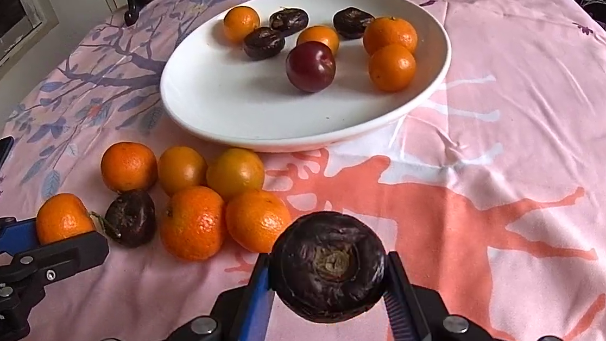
Which is closer to where the photo was taken from, the counter seen at (x=525, y=160) or the dark fruit seen at (x=328, y=266)? Answer in a sentence.
I'd say the dark fruit.
I'm about to grab the red plum seen at (x=310, y=66). How wide is it? Answer in a sentence.
I'd put it at 1.5 inches.
How far is the red plum seen at (x=310, y=66) to the white plate seen at (x=206, y=116)? Answer in a sentence.
It comes to 3.6 inches.
